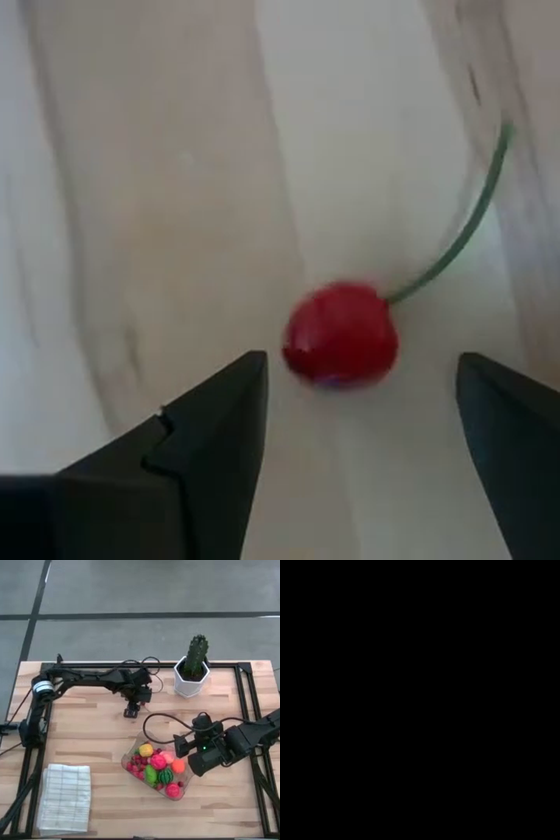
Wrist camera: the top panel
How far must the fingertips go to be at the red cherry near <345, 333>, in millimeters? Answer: 15 millimeters.
